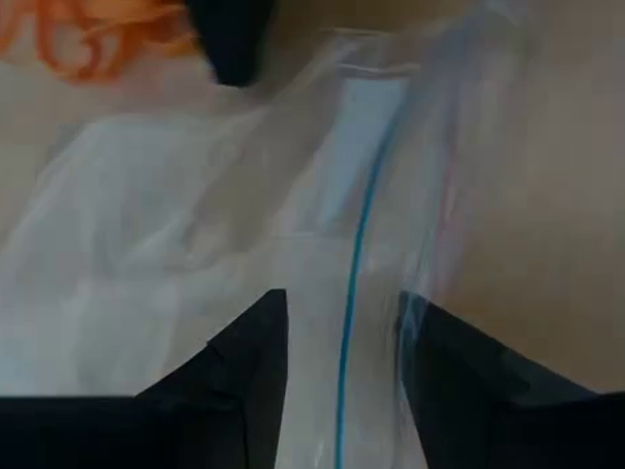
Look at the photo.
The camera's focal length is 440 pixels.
<question>Could you figure out which of the point at column 311, row 115 and the point at column 18, row 338 is farther away?</question>
<answer>point at column 18, row 338</answer>
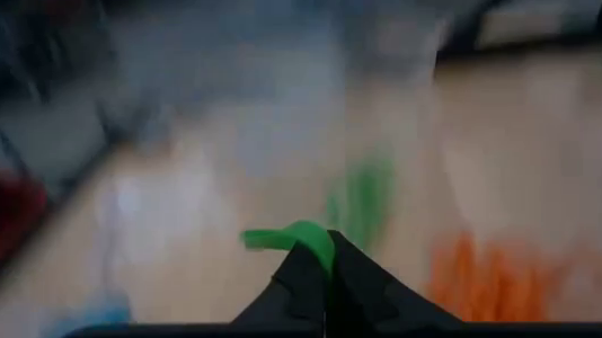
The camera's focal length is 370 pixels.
<question>Could you figure out which of the point at column 515, row 144 and the point at column 290, row 305 is farther away?</question>
<answer>point at column 515, row 144</answer>
